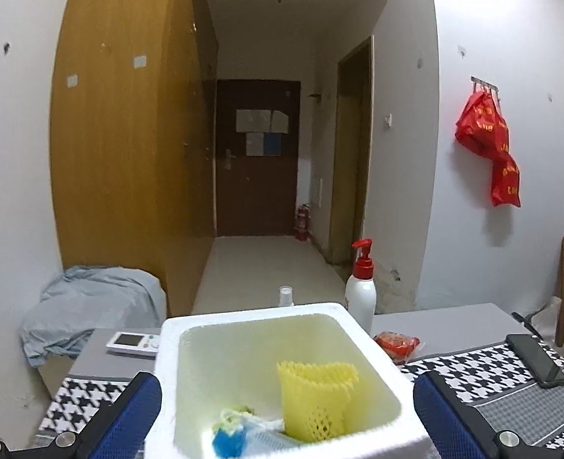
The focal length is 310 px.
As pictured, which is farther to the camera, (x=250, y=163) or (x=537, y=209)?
(x=250, y=163)

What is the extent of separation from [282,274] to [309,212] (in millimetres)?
1327

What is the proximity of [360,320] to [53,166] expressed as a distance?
1534 mm

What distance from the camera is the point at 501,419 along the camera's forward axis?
283mm

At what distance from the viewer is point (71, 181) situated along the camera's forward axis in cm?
121.7

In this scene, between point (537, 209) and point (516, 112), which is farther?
point (537, 209)

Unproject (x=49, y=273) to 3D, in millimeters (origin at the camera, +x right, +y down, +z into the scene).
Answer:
(-1134, 154, 1164)

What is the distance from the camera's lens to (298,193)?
13.069 feet

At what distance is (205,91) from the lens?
2704mm

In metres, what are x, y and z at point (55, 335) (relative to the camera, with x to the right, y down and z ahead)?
(-0.857, 0.349, 0.862)

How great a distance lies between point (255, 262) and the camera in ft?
10.108

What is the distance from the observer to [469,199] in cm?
136.3

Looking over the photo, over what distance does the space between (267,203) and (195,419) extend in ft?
12.405

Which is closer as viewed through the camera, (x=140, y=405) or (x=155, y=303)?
(x=140, y=405)

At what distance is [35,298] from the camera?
102.1cm

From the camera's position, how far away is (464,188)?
53.02 inches

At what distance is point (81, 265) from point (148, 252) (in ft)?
1.307

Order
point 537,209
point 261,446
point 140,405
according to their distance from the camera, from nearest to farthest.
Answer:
point 140,405, point 261,446, point 537,209

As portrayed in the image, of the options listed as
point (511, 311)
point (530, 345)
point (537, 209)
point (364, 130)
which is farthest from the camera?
point (364, 130)

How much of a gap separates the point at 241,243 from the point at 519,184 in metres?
3.052

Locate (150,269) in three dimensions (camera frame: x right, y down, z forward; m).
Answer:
(-0.639, 0.175, 1.381)

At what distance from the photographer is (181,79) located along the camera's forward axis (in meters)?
1.625

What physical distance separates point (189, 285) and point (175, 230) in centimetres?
53.5
